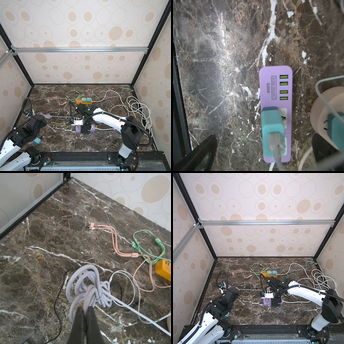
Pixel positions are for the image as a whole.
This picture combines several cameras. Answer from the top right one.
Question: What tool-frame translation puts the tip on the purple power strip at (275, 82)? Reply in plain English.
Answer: 1.8 centimeters to the right, 2.6 centimeters up and 6.5 centimeters forward to reach the purple power strip at (275, 82).

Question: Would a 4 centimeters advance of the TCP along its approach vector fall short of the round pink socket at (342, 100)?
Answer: yes

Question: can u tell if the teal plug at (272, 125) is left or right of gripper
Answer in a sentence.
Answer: It's right for the teal plug at (272, 125).

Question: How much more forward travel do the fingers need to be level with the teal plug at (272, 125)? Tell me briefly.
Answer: Approximately 1.3 centimeters.

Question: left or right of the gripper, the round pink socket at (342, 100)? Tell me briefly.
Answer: Easy: right.

